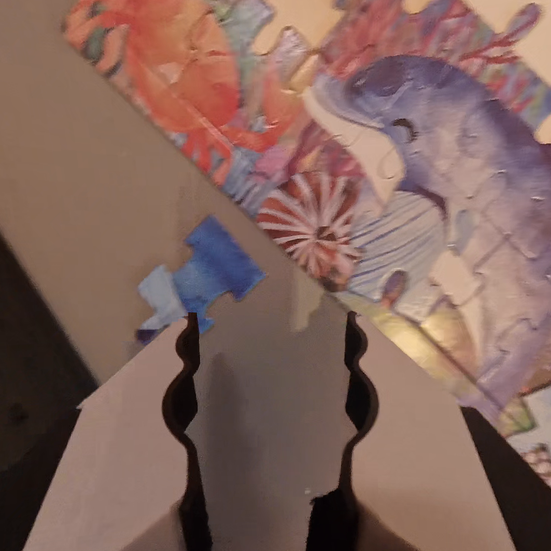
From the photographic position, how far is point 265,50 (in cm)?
18.2

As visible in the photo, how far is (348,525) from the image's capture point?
2.65 inches

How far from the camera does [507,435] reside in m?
0.16

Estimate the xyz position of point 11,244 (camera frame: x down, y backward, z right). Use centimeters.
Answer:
(-1.1, -19.2, -11.7)

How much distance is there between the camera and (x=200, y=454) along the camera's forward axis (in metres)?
0.18

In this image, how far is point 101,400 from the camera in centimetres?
8.8

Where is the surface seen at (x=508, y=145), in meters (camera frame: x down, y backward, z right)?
(-0.045, -0.170, 0.088)

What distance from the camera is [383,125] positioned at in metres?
0.18

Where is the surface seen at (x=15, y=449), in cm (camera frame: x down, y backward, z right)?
(7.5, -16.6, -11.1)

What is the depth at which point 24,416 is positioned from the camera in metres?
0.17

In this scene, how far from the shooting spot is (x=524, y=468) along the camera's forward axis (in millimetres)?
72

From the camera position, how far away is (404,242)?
17.1cm
